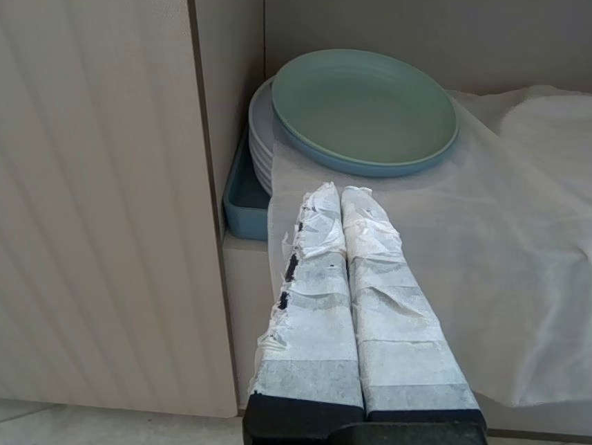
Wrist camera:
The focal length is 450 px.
If I'm looking through this camera, how far away is the point at column 97, row 72 in centimetres? Leave out the unit. -> 27.2
does the point at column 74, row 133 sit closer to the lens than the point at column 322, row 135 does
Write 1 for yes and 0 for no. -> 1
Can you tell how far the point at column 237, row 154 is from the camera in centimetres? Leave out the unit. -> 42.9
Tell me the distance from the viewpoint to the point at column 211, row 176. Measure in centimetres. Leave out the unit. -> 33.2
Report the depth value at the point at column 435, row 44. Measure in centimetres. Leave out the unit. -> 61.6
Can you tell how far the point at column 213, row 366 is from the camera in centimetres? Leave out the unit. -> 51.4
distance the point at column 237, row 154 and the point at column 211, row 176
Measure in centimetres. Leave out the unit. -> 10.2
